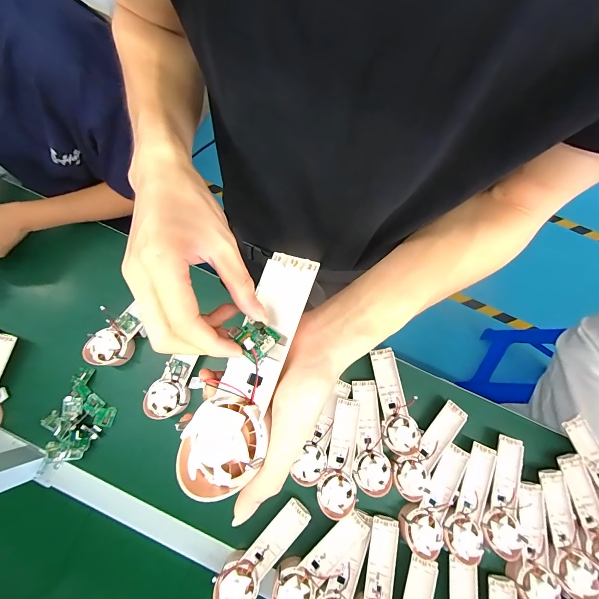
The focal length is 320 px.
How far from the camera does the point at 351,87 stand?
0.627 ft

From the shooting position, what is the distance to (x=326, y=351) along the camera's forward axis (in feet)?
0.745

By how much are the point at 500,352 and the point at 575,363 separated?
19.38 inches

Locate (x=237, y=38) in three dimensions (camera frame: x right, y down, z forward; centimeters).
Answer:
(-3.7, -15.6, 18.9)

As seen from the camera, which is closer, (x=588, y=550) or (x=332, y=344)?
(x=332, y=344)

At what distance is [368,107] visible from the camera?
0.652 feet

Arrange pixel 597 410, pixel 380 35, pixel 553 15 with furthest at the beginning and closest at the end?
pixel 597 410 → pixel 380 35 → pixel 553 15

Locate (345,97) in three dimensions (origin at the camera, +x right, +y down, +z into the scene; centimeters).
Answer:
(2.9, -12.6, 19.8)

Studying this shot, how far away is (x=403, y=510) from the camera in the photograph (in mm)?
537

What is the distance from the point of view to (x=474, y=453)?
0.548m

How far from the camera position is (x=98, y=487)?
0.545 m

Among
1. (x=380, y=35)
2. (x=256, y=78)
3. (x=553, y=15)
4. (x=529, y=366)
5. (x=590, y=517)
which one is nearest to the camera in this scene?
(x=553, y=15)

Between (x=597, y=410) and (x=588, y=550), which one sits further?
(x=597, y=410)

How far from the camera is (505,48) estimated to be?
0.150 meters

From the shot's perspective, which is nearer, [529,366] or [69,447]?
[69,447]

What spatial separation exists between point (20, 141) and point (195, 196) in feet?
1.760

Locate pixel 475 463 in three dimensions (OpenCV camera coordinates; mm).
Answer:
(302, 282, 543)

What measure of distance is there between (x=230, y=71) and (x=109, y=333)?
0.494 meters

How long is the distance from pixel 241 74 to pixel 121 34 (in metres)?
0.187

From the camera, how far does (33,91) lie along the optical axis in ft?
1.321

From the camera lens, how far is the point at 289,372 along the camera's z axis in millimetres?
225

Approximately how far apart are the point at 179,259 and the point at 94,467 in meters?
0.540

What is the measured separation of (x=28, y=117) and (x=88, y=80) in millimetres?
139
